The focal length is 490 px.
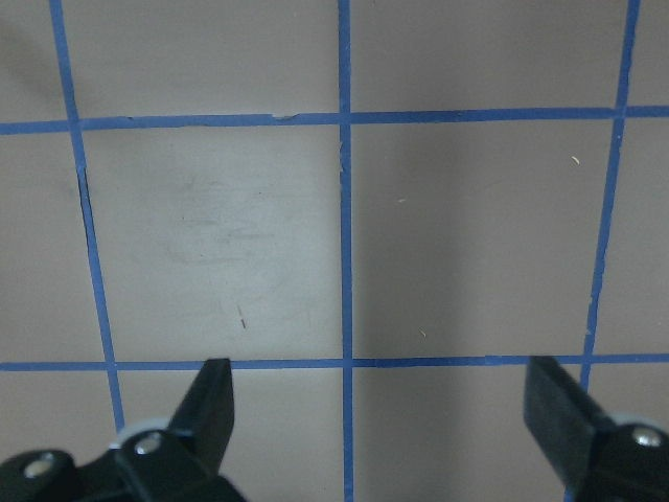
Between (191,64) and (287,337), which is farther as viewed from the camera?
(287,337)

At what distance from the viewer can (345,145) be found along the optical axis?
0.433 metres

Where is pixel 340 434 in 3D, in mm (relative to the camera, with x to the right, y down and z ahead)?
(-3, 195, 515)

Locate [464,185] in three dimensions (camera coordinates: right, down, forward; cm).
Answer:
(11.0, -5.8, 44.3)

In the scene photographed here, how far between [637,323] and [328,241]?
0.313 meters

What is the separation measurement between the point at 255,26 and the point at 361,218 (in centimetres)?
18.6

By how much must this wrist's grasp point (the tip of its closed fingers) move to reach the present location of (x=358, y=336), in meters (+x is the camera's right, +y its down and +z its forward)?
(0.003, 0.047, 0.325)

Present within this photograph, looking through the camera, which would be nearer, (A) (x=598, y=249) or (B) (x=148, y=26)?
(B) (x=148, y=26)

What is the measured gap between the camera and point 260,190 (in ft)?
1.460

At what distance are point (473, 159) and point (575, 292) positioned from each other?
166 millimetres

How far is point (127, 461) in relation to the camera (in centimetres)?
9.4

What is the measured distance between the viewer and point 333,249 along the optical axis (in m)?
0.459

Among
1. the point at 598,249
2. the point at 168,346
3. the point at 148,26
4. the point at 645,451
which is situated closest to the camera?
the point at 645,451

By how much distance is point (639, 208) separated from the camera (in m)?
0.447

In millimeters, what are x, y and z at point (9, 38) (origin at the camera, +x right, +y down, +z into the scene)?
(-282, -179, 410)

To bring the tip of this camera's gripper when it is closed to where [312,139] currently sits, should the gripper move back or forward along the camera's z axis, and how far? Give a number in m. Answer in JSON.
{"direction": "forward", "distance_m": 0.273}

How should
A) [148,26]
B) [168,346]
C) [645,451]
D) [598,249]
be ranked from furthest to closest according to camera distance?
[168,346] > [598,249] > [148,26] > [645,451]

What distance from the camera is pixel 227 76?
1.372 feet

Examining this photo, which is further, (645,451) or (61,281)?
(61,281)

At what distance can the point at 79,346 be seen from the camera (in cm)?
48.9

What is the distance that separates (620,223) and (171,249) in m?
0.418

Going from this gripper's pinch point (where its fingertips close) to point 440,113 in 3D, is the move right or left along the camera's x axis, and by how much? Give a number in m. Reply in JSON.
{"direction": "right", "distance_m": 0.073}

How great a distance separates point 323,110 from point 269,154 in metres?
0.062

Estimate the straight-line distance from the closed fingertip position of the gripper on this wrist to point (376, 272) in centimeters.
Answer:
30.8

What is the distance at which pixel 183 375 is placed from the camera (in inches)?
19.58

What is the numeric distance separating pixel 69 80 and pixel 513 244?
42.1 cm

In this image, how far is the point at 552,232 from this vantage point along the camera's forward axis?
45.4 cm
